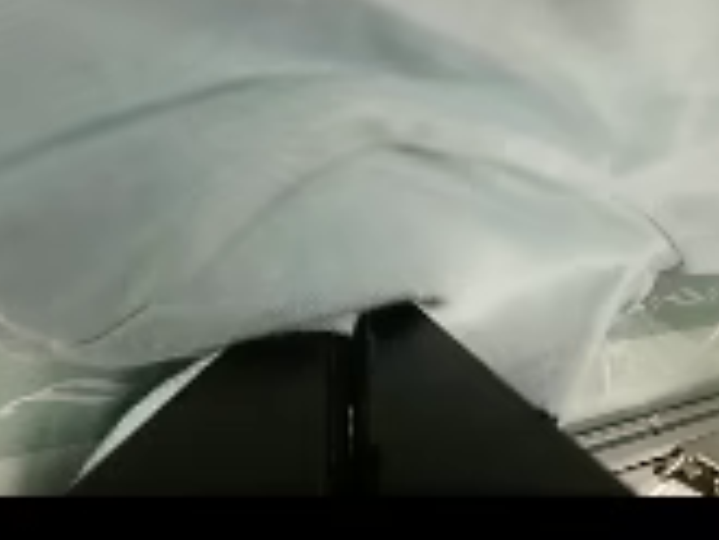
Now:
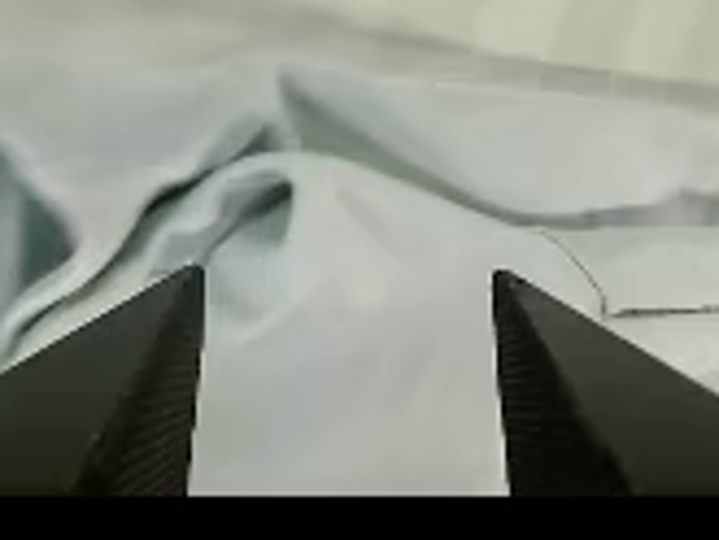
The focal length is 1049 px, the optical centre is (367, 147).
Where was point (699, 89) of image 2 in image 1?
out of view
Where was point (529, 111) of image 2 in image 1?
out of view
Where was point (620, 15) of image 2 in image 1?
out of view
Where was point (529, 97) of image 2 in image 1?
out of view
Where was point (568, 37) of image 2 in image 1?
out of view
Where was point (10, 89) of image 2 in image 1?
out of view
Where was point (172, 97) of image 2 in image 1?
out of view
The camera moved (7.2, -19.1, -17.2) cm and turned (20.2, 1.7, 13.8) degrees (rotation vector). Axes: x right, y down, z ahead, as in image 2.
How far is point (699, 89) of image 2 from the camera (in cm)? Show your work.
In image 1: out of view, so can't triangulate
Depth by eye: about 41.8 cm
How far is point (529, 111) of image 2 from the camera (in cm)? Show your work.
In image 1: out of view, so can't triangulate
Depth by eye: about 35.7 cm
